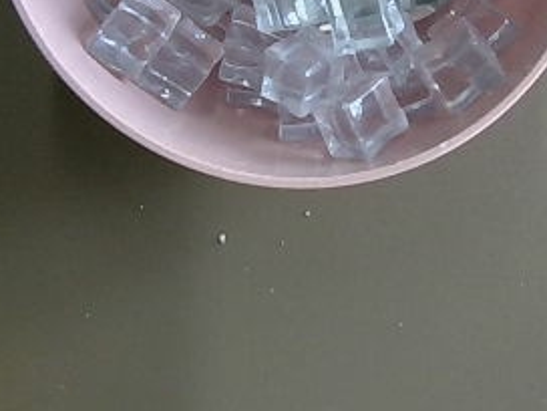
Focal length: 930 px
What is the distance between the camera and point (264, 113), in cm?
35.5 centimetres
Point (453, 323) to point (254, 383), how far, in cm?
8.8 centimetres
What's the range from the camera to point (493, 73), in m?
0.309 metres
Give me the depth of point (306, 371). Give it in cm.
40.4 centimetres
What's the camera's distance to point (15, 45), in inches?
15.7 inches
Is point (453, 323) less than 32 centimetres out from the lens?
No
